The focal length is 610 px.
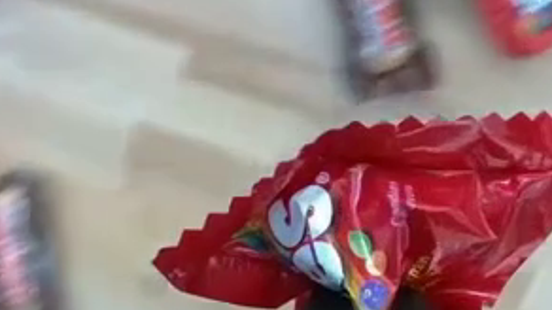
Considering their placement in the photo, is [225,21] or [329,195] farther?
[225,21]

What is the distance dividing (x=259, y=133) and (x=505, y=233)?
0.219 metres

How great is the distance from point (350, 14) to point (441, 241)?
18.6cm

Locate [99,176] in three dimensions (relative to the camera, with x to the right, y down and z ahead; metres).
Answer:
(-0.097, 0.013, 0.347)

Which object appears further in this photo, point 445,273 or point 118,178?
point 118,178

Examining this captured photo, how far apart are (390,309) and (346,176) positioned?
0.071ft

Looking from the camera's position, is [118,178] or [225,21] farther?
[118,178]

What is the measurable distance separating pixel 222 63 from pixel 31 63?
0.353 ft

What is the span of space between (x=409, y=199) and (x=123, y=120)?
0.259 m

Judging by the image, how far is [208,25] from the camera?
0.309m

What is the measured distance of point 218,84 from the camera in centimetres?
31.4

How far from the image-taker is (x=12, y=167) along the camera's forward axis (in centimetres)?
36.0

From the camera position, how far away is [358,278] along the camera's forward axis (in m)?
0.093

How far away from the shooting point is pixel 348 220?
0.309 ft

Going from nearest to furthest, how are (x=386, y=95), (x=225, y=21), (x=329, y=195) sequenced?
1. (x=329, y=195)
2. (x=386, y=95)
3. (x=225, y=21)

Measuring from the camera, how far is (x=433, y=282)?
10.3 centimetres

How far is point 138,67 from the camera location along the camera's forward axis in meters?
0.324

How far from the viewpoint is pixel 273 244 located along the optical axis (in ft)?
0.325

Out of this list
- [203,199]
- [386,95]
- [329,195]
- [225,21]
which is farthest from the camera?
[203,199]

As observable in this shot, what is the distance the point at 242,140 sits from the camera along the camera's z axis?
0.318 meters

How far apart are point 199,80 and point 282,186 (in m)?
0.226

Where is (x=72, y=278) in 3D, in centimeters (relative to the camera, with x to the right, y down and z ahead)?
(-12.0, 7.4, 36.8)

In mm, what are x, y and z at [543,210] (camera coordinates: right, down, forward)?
(46, 9, 102)
